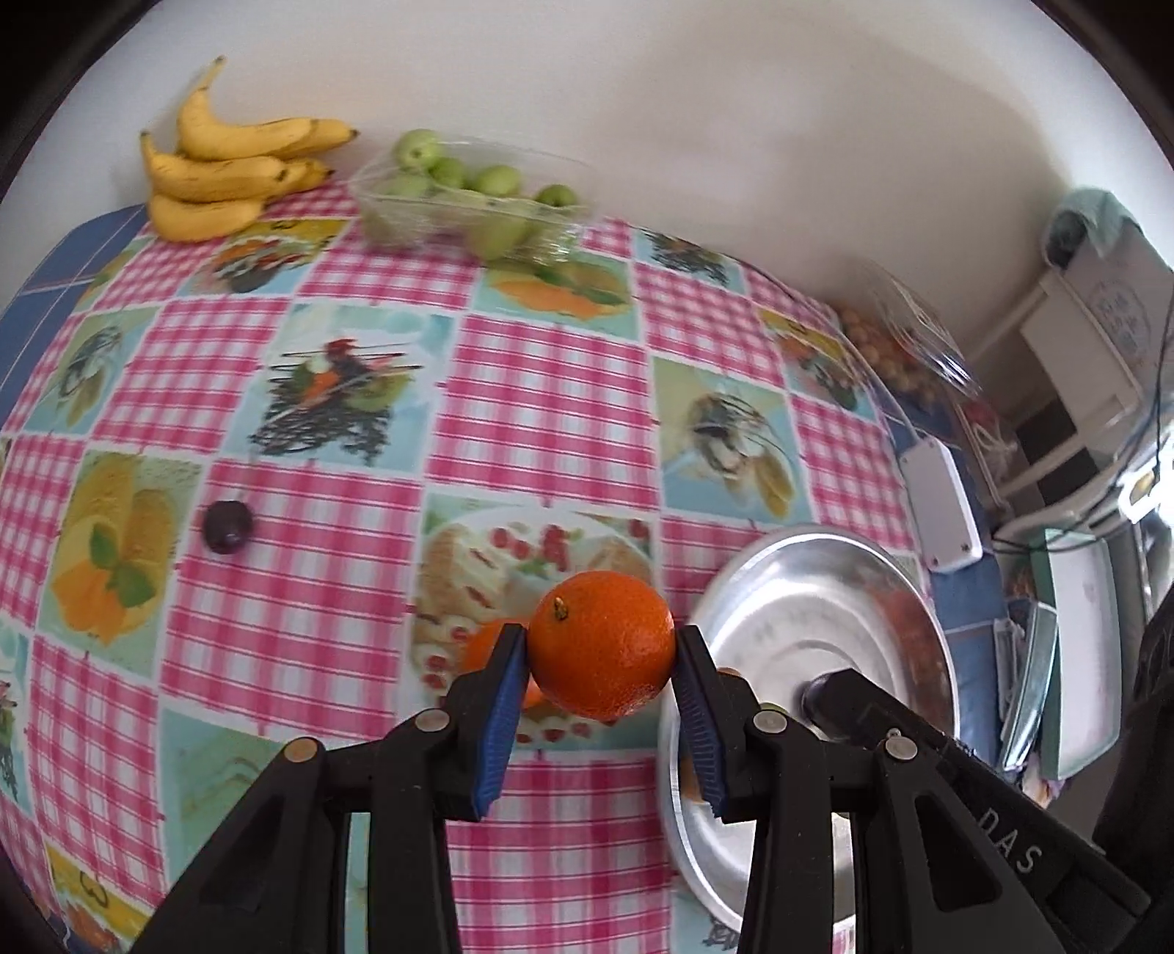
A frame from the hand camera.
> Is the dark cherry seen at column 226, row 518 closest to the left or right edge of the photo?
Left
> In image coordinates where x increases rightward, what sign, positive or negative, does the horizontal displacement from the dark cherry seen at column 226, row 518 to the mandarin seen at column 601, row 643 have?
Positive
> Advising a photographer using on-camera flash on two matching objects: which risks being overexposed, the dark cherry seen at column 226, row 518 or the mandarin seen at column 601, row 643?
The mandarin
